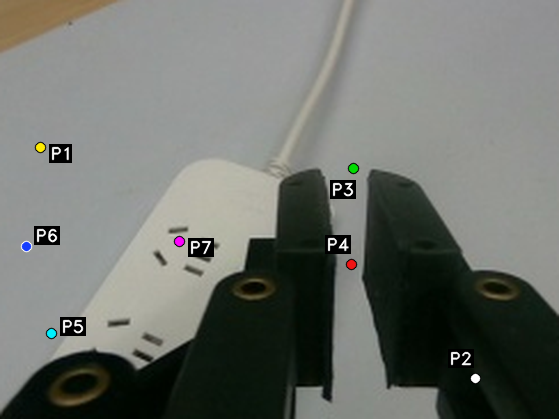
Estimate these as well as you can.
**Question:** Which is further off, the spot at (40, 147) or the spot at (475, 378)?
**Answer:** the spot at (40, 147)

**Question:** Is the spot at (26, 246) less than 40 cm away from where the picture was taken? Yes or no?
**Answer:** yes

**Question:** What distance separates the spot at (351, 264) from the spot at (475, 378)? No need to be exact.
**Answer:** Somewhere around 15 cm.

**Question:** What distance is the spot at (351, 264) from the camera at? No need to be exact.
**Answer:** It's 22 cm away.

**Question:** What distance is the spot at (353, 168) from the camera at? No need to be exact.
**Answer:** 26 cm, roughly.

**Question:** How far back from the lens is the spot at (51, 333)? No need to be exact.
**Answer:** The camera is 21 cm from the spot at (51, 333).

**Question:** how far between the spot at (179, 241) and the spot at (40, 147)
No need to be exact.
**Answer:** 12 cm

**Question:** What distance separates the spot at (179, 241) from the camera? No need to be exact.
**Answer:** About 20 cm.

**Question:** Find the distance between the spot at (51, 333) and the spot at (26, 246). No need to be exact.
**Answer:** Best guess: 5 cm.

